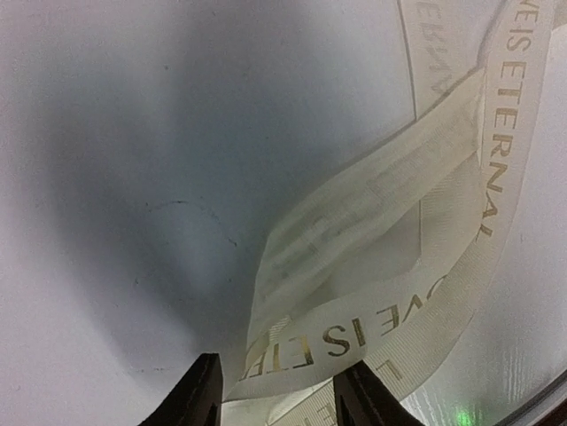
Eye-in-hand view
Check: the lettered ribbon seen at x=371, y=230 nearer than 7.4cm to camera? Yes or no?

no

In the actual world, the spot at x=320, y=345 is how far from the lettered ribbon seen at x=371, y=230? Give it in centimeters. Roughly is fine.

It's about 4cm.

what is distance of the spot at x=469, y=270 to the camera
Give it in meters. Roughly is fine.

Depth: 0.10m.

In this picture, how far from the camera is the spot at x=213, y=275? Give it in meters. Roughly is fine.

Somewhere near 0.10m.

